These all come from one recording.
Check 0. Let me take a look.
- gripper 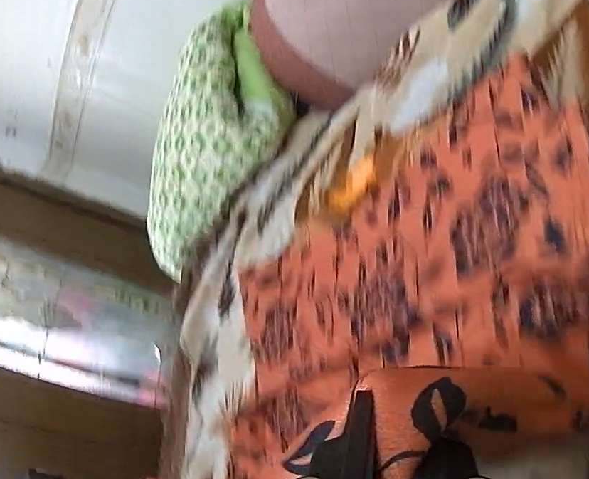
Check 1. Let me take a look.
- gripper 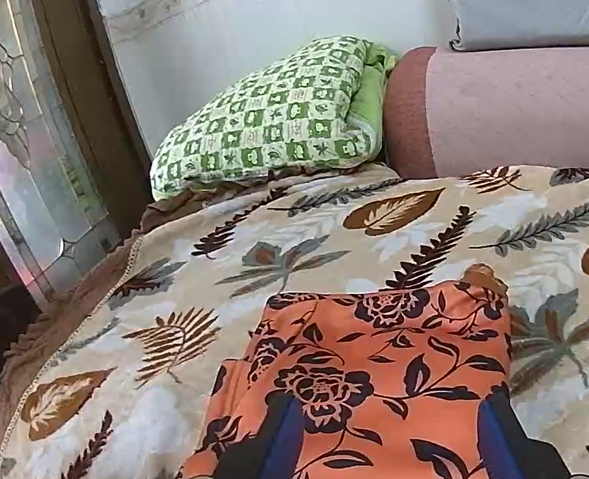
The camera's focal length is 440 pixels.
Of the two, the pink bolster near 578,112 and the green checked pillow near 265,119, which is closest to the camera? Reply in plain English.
The pink bolster, by the look of it.
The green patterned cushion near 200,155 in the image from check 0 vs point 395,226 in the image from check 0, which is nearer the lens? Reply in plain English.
Point 395,226 in the image from check 0 is closer.
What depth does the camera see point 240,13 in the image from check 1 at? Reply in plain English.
That's 43.4 in.
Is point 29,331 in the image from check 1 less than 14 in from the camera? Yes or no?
No.
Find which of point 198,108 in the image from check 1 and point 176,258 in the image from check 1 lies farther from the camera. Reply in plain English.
The more distant is point 198,108 in the image from check 1.
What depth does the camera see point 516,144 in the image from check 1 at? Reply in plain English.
Point 516,144 in the image from check 1 sits about 27.0 in away.
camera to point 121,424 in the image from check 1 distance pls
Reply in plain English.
It's 16.8 in away.
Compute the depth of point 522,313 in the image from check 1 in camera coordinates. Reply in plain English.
Approximately 15.7 in.
